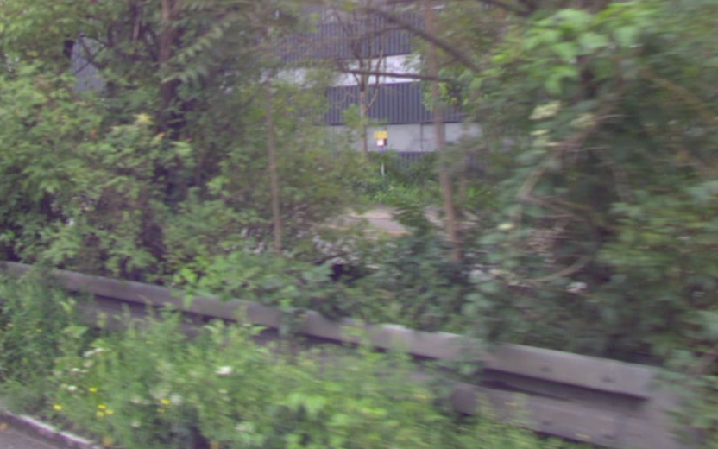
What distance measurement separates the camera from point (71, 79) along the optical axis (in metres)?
4.53

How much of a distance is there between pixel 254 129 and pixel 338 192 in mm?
840

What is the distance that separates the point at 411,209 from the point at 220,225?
4.09 feet

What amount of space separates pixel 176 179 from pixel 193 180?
0.36 meters

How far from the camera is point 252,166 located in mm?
4854

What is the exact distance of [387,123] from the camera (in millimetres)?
6281

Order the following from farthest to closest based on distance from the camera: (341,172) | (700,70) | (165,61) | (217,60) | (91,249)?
(91,249) > (341,172) > (165,61) > (217,60) > (700,70)

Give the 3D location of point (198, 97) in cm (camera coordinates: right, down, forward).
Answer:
(-97, -74, 511)

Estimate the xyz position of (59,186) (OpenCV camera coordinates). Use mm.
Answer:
(-1704, -196, 4735)

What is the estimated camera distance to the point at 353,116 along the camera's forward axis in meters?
6.03

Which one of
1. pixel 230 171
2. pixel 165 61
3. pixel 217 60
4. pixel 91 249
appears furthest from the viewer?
pixel 91 249

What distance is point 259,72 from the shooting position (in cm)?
477

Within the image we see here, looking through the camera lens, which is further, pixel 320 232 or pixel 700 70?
pixel 320 232

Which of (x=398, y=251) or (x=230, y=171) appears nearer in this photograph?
(x=230, y=171)

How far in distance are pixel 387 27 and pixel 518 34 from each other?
615 millimetres

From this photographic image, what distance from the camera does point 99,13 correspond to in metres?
5.17

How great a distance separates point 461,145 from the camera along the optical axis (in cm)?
411

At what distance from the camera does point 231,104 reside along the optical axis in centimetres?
521

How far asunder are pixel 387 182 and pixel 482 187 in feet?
2.66

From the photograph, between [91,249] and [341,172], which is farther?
[91,249]

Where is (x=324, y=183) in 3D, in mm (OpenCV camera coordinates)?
(-223, -249, 5476)

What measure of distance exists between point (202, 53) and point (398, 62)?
1.62 meters

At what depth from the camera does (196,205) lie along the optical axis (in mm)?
4830
